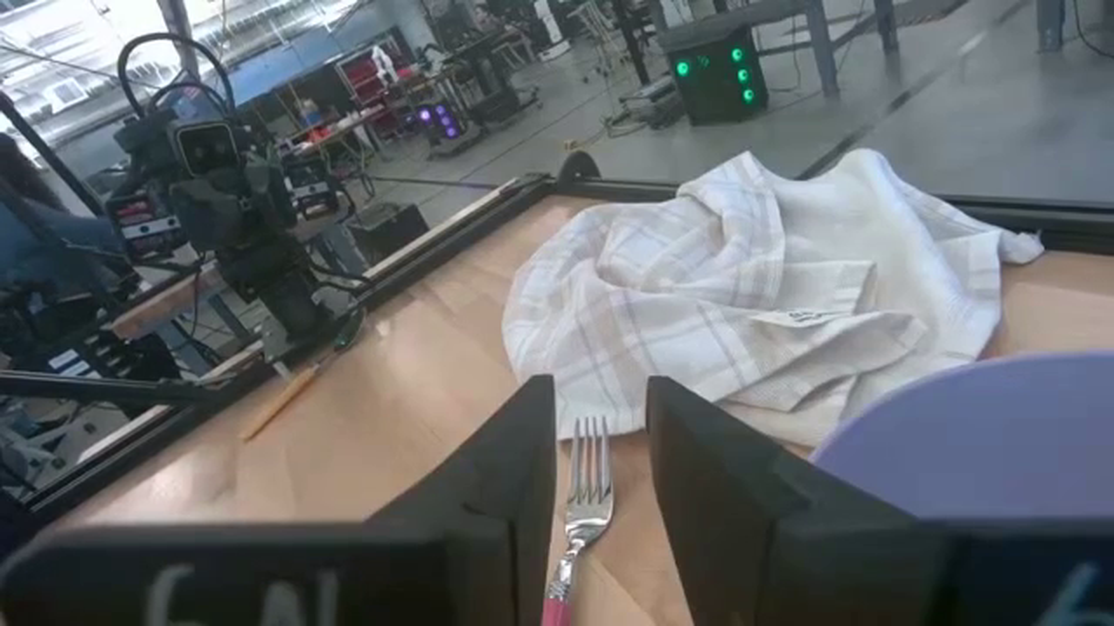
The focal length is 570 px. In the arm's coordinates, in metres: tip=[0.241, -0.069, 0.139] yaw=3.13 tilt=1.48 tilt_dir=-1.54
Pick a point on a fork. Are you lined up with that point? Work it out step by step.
Fork: at (583, 506)
Spot straight below the gripper: below the image
Gap right in the image: about -0.067 m
Gap up in the image: about 0.136 m
Image right, in the arm's axes = (cos(yaw), sin(yaw)) = (cos(3.13), sin(3.13)) = (-1.000, 0.012)
Image up, in the arm's axes = (-sin(yaw), cos(yaw)) = (-0.012, -1.000)
Move = gap right * image right + gap up * image up = -0.067 * (-1.000, 0.012) + 0.136 * (-0.012, -1.000) = (0.065, -0.137) m
New position = tip + move = (0.241, -0.069) + (0.065, -0.137) = (0.306, -0.206) m
Length of the move = sqrt(0.065^2 + (-0.137)^2) = 0.152 m
Lined up (within 0.02 m)? 0.152 >= 0.02, so no
